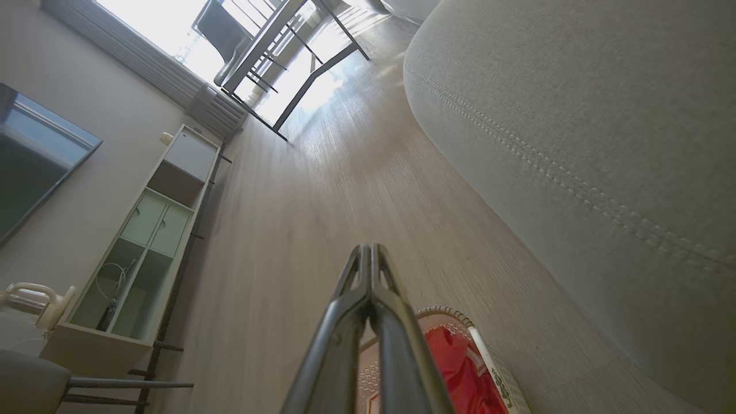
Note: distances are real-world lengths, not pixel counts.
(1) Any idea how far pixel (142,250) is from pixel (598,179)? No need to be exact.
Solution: 1755mm.
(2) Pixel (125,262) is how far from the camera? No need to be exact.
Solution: 1356mm.
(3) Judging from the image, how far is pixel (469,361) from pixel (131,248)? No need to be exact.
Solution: 1620mm.
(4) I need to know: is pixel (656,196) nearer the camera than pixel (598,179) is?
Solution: Yes.
